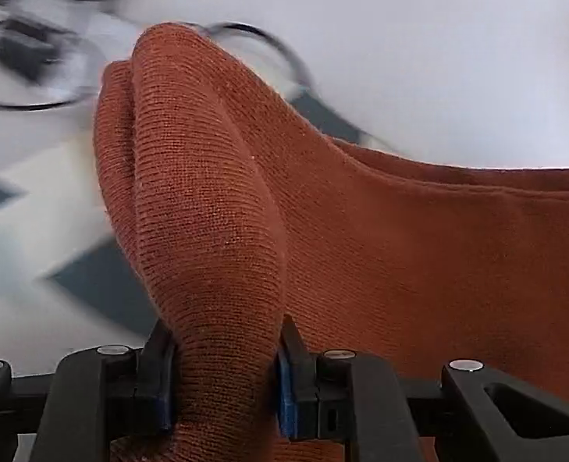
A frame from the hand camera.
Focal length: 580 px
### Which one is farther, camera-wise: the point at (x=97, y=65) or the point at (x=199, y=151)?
The point at (x=97, y=65), I'd say.

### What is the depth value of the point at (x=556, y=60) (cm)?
I'd estimate 48.8 centimetres.

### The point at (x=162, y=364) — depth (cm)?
10.7 centimetres, roughly.

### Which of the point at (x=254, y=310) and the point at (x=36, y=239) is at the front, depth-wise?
The nearer one is the point at (x=254, y=310).

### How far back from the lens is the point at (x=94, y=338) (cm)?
Depth: 32.4 centimetres.

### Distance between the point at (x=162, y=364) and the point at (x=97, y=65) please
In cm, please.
I'd say 47.6 centimetres.

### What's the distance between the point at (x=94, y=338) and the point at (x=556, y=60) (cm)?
Approximately 45.7 centimetres.

